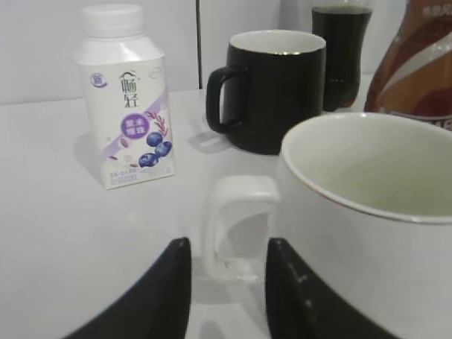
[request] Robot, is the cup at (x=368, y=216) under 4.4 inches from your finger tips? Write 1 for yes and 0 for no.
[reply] 1
